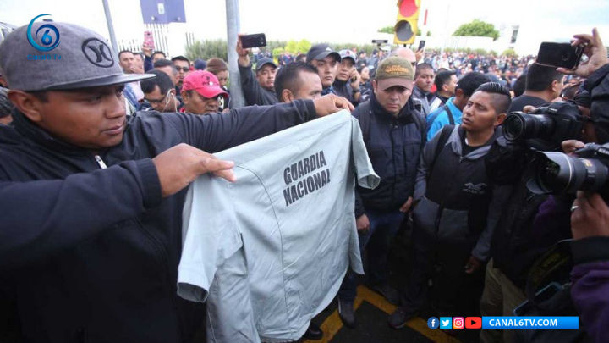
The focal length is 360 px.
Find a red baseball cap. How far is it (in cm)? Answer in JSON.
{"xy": [204, 84], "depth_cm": 164.2}
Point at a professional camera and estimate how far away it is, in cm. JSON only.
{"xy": [545, 126], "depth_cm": 100.3}
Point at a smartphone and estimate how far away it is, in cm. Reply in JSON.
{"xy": [560, 55], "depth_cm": 125.6}
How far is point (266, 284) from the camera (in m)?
0.930
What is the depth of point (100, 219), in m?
0.639
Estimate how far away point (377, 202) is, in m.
1.487
